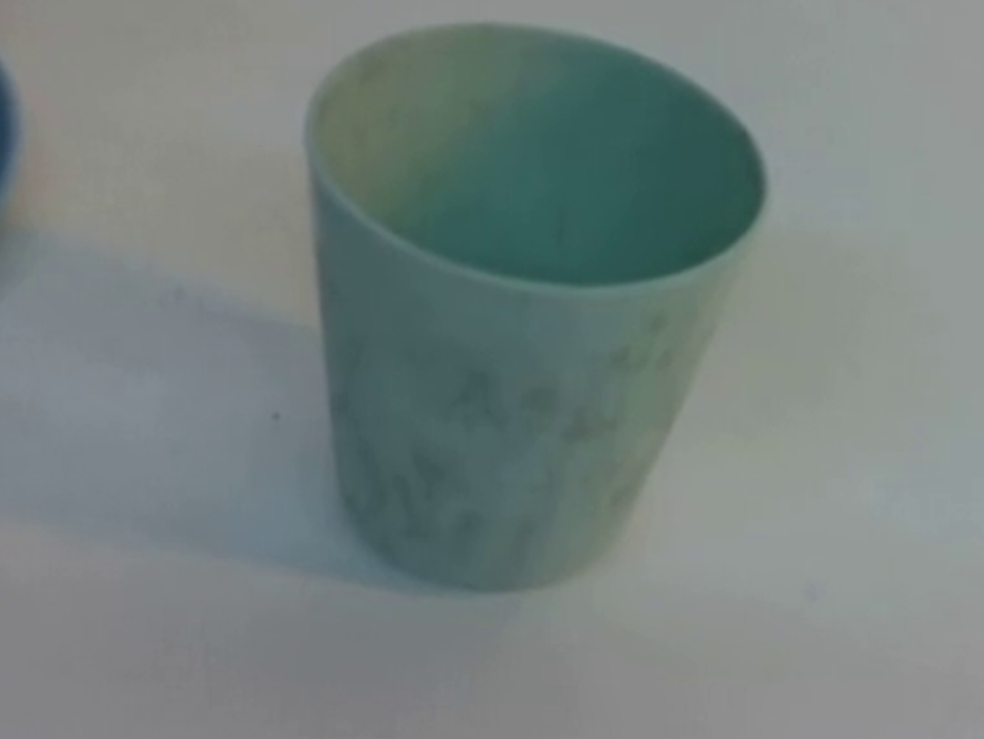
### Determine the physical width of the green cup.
~0.071 m

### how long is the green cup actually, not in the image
~0.106 m

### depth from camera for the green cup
~0.241 m

